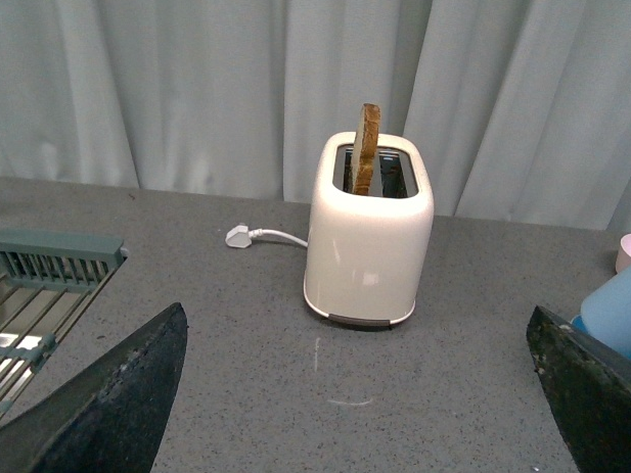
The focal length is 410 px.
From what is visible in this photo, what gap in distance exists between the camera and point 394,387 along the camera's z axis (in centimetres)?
41.6

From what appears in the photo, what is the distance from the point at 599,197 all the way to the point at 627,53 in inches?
8.93

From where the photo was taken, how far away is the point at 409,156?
508mm

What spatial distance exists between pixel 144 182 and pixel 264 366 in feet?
1.611

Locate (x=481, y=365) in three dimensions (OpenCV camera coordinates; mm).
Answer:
(183, 143, 446)

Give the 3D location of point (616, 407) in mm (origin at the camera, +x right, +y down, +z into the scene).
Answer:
(54, 31, 72)

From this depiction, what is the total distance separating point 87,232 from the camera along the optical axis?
635mm

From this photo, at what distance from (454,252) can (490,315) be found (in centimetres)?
13.7

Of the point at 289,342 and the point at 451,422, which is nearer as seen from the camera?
the point at 451,422

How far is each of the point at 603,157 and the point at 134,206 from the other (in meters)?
0.775

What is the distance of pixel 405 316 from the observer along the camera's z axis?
0.479 meters

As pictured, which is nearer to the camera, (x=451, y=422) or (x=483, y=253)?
(x=451, y=422)

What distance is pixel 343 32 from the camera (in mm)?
588

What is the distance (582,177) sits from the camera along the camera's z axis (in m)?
0.662

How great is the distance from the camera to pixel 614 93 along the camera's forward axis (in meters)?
0.589

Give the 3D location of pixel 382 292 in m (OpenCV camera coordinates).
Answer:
(0.074, 0.061, 0.445)

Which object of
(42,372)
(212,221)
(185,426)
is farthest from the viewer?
(212,221)

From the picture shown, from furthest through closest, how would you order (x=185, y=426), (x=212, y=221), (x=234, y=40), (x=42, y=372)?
(x=212, y=221) → (x=234, y=40) → (x=42, y=372) → (x=185, y=426)

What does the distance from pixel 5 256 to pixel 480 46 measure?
75.6cm

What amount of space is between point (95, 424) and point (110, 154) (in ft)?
2.494

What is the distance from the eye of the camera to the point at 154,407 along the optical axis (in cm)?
8.3

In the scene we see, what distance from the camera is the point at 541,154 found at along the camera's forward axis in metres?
0.652

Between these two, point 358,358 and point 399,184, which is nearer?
point 358,358
